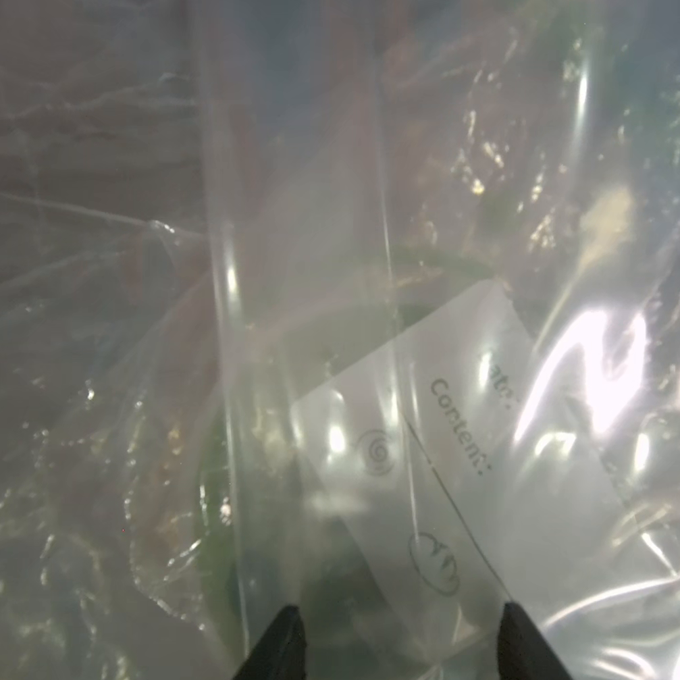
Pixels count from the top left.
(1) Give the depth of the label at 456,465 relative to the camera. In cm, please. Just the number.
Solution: 10.2
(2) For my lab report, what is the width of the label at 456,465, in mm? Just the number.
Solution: 56
